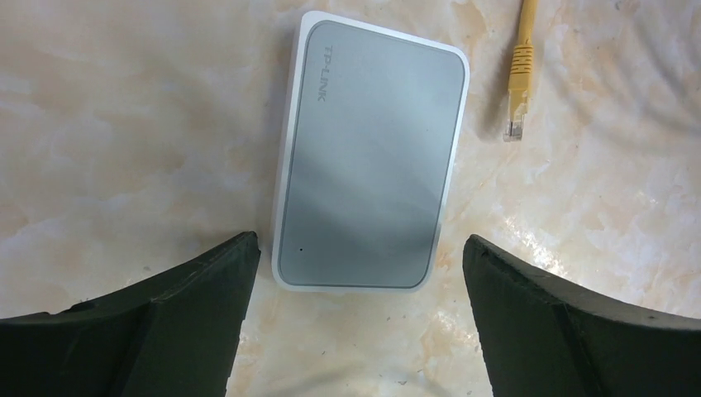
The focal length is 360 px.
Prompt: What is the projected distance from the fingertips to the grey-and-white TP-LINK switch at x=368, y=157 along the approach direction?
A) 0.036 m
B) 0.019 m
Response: B)

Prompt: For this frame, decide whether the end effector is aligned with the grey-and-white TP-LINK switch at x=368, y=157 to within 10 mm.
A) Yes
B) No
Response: B)

